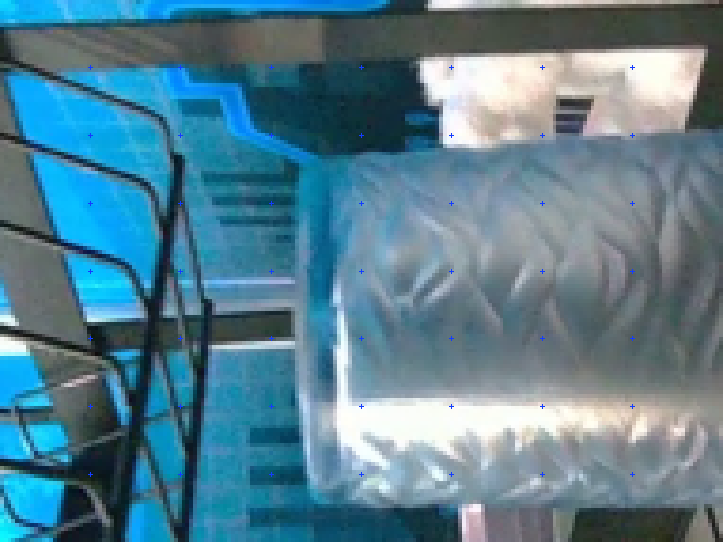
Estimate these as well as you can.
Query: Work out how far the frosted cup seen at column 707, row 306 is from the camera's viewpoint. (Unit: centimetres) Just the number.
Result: 15.6
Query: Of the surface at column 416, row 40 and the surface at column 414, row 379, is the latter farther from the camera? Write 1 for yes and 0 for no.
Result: 0
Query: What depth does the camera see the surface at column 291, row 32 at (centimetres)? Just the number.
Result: 22.4
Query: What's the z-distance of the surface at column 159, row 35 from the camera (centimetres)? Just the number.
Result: 22.0
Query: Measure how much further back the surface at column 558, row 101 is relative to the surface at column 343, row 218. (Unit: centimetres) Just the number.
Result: 24.6
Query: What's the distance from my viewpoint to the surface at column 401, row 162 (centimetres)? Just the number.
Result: 17.7
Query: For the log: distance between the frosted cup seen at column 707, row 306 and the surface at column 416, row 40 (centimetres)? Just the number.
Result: 10.2
